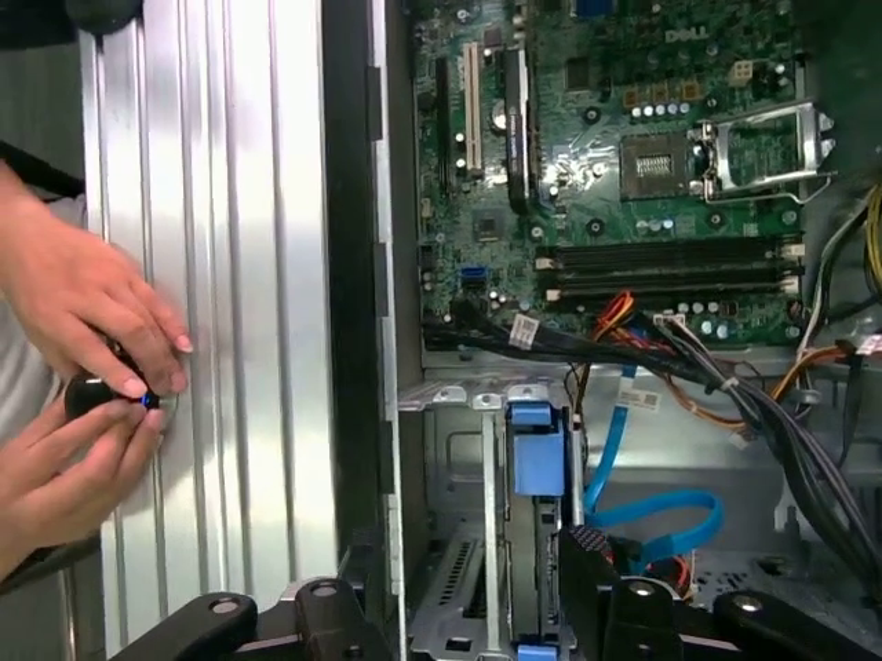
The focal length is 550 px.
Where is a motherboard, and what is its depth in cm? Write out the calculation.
Position in the image: (613, 148)
Edge pixels: (419, 173), (819, 173)
Span in the image = 819 - 419 = 400 px
Physical span ≈ 24.6 cm
Distance from the camera = focal length × physical span / span in the image = 550 × 24.6 / 400 = 33.8 cm
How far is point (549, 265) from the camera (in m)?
0.352
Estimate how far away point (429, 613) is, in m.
0.282
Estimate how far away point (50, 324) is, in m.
0.393
